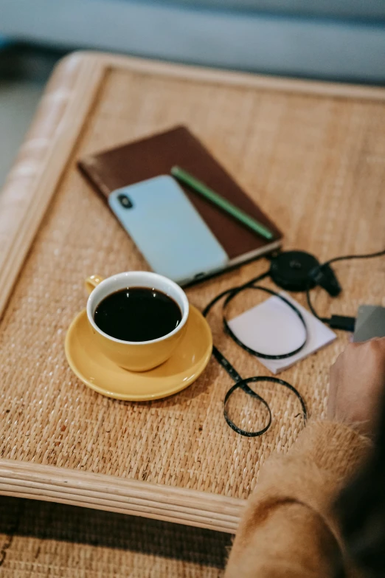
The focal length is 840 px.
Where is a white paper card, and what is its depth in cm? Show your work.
Position in the image: (280, 331)
Edge pixels: (229, 323), (333, 339)
Apparent size = sqrt((333 - 229)**2 + (339 - 323)**2) = 105 px
True size ~ 9.9 cm
Distance = focal length * true size / apparent size = 840 * 9.9 / 105 = 79.2 cm
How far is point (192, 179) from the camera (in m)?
0.906
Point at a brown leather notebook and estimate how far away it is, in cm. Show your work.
Position in the image: (198, 166)
Edge pixels: (112, 148), (280, 240)
Apparent size = sqrt((280 - 112)**2 + (240 - 148)**2) = 192 px
True size ~ 21.0 cm
Distance = focal length * true size / apparent size = 840 * 21.0 / 192 = 91.9 cm
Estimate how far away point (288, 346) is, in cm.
77.2
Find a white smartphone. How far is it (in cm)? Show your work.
Position in the image: (167, 229)
Edge pixels: (125, 187), (210, 274)
Apparent size = sqrt((210 - 125)**2 + (274 - 187)**2) = 122 px
True size ~ 12.3 cm
Distance = focal length * true size / apparent size = 840 * 12.3 / 122 = 84.7 cm
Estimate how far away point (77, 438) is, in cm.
70.4
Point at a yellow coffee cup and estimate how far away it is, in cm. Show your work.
Position in the image: (136, 348)
Edge pixels: (116, 274), (155, 366)
Apparent size = sqrt((155 - 116)**2 + (366 - 274)**2) = 100 px
True size ~ 8.4 cm
Distance = focal length * true size / apparent size = 840 * 8.4 / 100 = 70.6 cm
